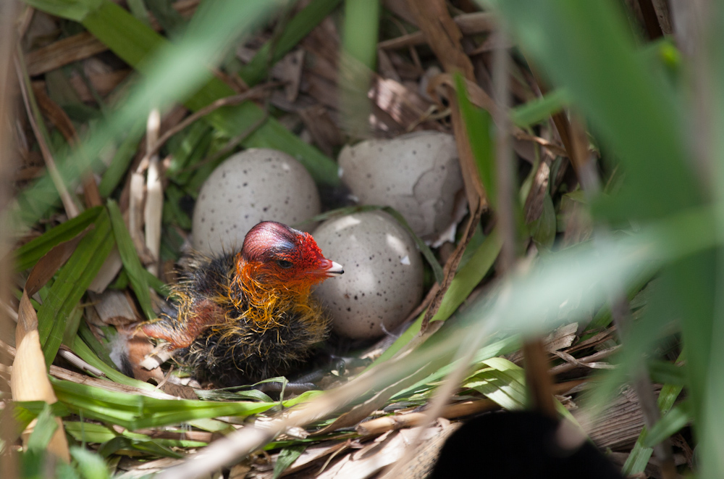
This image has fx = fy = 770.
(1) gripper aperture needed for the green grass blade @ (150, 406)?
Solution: 0.8 centimetres or so.
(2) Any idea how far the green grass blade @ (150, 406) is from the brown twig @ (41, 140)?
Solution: I get 13.0 centimetres.
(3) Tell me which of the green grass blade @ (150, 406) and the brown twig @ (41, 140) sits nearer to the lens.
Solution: The green grass blade is the nearer one.
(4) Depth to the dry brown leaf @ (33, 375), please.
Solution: It's 21.2 centimetres away.
